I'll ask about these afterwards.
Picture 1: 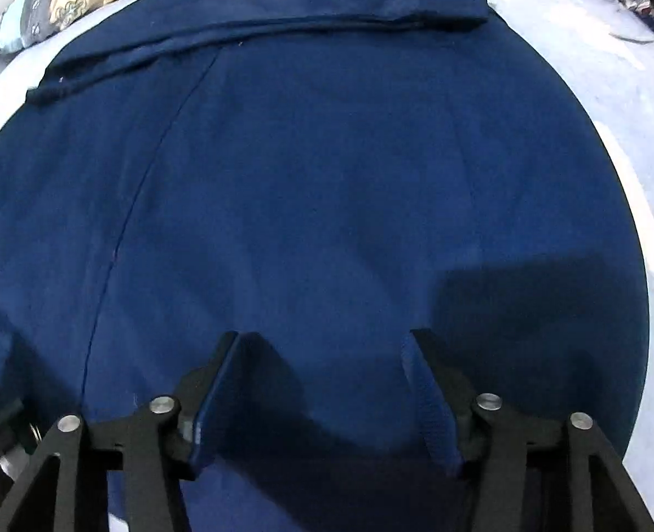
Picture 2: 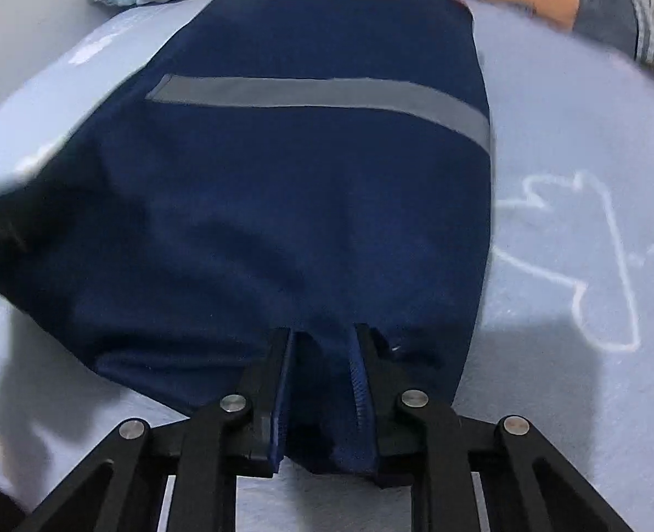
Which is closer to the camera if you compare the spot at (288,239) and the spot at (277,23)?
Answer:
the spot at (288,239)
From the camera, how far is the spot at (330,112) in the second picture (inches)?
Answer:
6.0 in
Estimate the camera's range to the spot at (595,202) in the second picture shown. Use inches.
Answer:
6.8 in
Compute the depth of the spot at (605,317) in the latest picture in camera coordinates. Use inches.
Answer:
5.4 in
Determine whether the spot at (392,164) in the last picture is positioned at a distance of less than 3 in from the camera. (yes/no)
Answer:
no
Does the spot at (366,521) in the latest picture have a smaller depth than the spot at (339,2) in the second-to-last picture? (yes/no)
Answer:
yes
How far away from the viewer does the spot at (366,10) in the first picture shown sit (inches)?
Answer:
8.0 in
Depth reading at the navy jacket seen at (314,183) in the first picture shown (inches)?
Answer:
5.6 in
